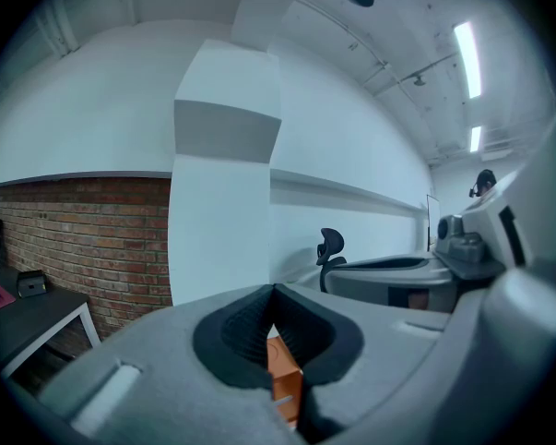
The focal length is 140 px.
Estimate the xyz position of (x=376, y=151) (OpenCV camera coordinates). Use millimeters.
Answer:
(967, -681, 1107)

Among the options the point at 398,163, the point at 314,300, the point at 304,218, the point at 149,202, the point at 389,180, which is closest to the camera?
the point at 314,300

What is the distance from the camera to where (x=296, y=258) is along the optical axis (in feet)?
2.90

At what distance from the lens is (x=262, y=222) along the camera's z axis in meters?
0.60

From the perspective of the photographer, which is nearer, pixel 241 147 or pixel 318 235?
pixel 241 147

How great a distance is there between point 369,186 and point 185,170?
4.034 ft

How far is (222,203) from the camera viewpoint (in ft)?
1.74

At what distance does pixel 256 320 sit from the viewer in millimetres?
84

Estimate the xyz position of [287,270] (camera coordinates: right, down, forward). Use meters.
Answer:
(0.059, 0.308, 0.856)

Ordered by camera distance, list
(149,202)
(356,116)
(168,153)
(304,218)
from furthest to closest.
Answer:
(356,116) > (304,218) > (149,202) > (168,153)

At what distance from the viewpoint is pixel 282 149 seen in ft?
2.19

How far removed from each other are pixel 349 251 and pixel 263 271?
851 millimetres

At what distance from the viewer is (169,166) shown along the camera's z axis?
18.99 inches

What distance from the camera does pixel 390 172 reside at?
4.010 feet

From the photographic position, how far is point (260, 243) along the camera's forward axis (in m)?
0.59

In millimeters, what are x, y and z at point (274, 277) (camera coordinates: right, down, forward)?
(-22, 337, 819)

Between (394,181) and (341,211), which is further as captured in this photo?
(394,181)

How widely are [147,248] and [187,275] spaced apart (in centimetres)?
33.4

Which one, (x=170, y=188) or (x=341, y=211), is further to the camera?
(x=341, y=211)

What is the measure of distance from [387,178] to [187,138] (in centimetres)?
165.5

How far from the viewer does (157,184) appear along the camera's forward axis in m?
0.56

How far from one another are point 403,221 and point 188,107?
2.58m

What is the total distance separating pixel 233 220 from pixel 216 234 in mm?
89
